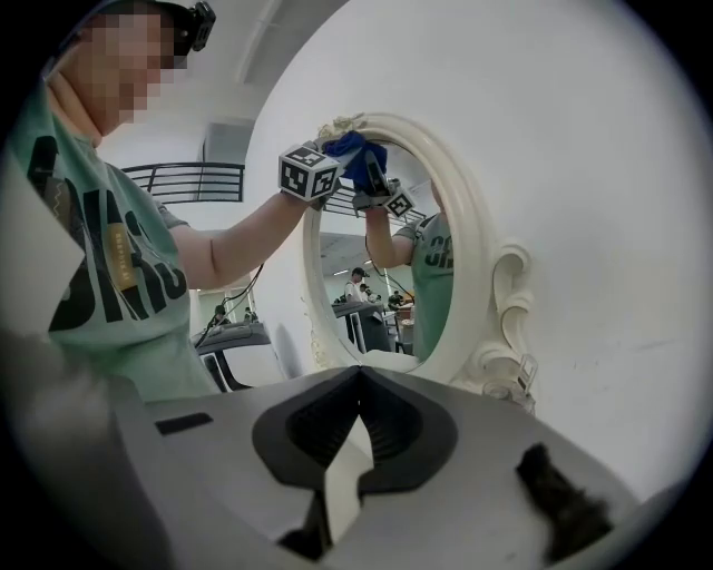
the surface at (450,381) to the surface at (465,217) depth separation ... 4.5 cm
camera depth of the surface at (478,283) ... 18.4 cm
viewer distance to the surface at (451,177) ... 18.4 cm
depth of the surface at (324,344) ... 53.3 cm
